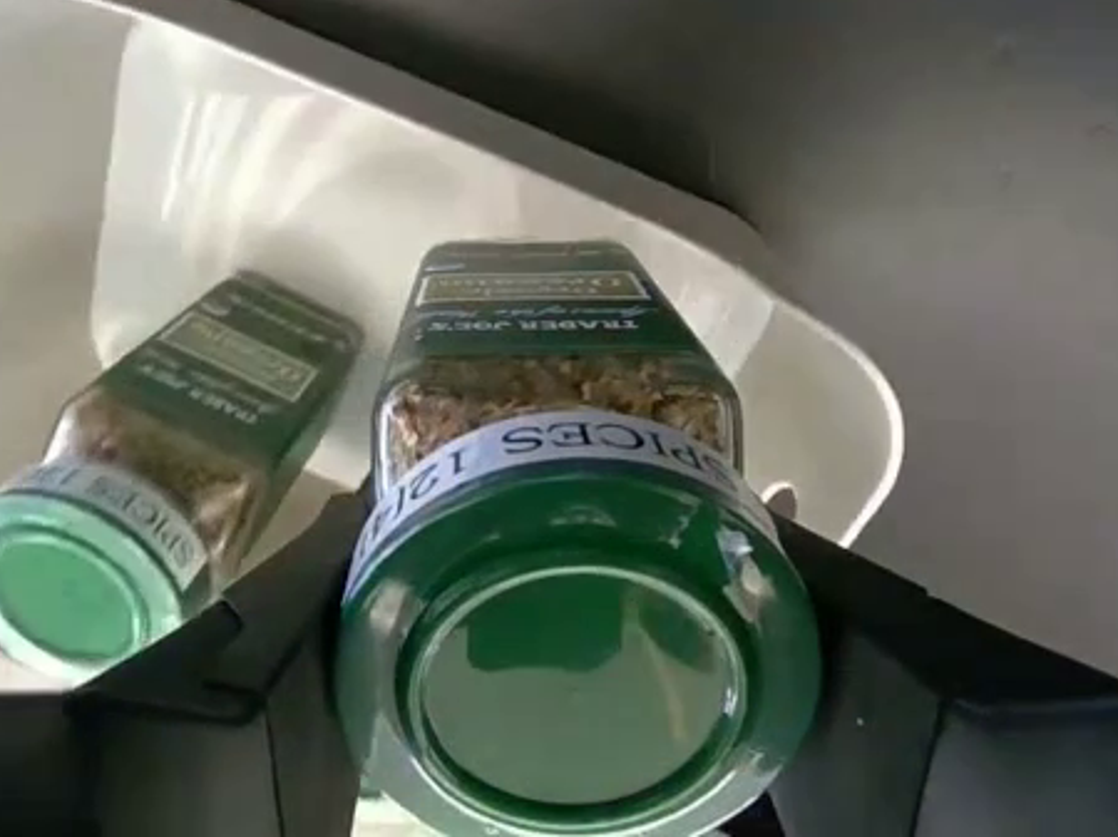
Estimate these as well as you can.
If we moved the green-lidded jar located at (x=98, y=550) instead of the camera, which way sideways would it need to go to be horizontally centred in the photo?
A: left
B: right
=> B
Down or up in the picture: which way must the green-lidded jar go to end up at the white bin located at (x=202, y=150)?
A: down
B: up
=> B
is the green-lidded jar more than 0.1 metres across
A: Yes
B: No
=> B
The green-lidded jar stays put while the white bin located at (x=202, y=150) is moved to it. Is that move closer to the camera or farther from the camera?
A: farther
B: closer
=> B
